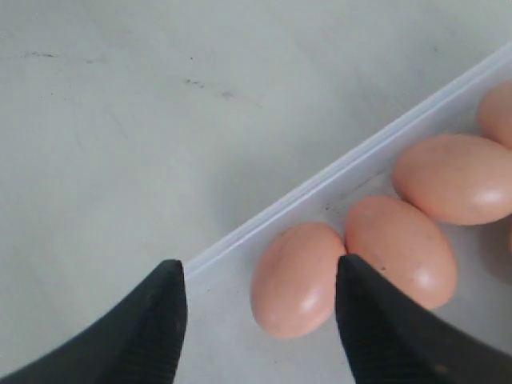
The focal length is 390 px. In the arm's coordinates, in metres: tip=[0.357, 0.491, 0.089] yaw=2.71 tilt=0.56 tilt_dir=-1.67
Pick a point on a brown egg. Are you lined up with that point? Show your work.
Brown egg: at (295, 280)
Where the gripper would land: (282, 272)
Gap right in the picture ≈ 0.007 m
Gap up in the picture ≈ -0.002 m
Picture right, in the arm's axes = (cos(yaw), sin(yaw)) = (cos(2.71), sin(2.71)) = (-0.908, 0.418)
Picture up, in the arm's axes = (-sin(yaw), cos(yaw)) = (-0.418, -0.908)
Move = gap right × picture right + gap up × picture up = 0.007 × (-0.908, 0.418) + (-0.002) × (-0.418, -0.908) = (-0.006, 0.005) m
New position = tip + move = (0.357, 0.491) + (-0.006, 0.005) = (0.351, 0.496) m
Distance to move = √((-0.006)² + 0.005²) = 0.008 m
Lined up (within 0.02 m)? 0.008 < 0.02, so yes
